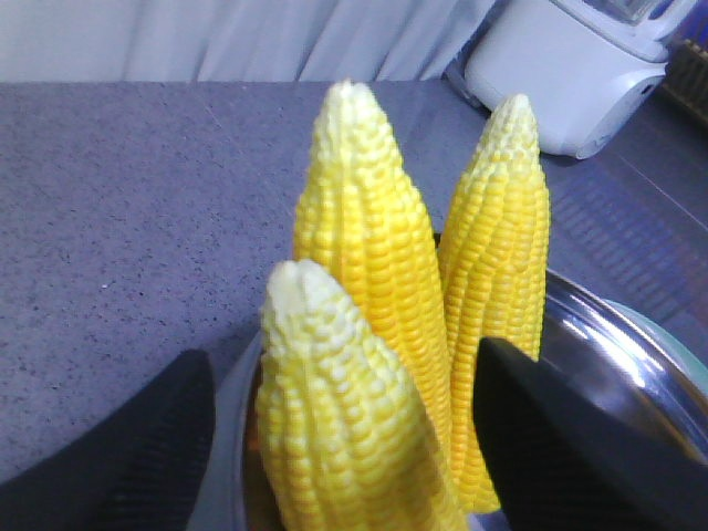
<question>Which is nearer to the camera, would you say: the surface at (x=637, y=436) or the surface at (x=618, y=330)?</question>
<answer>The surface at (x=637, y=436).</answer>
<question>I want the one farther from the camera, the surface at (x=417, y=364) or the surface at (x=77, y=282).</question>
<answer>The surface at (x=77, y=282).</answer>
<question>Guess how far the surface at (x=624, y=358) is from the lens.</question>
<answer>27.1 centimetres.</answer>
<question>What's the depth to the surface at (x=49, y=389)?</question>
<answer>27.2 centimetres.</answer>
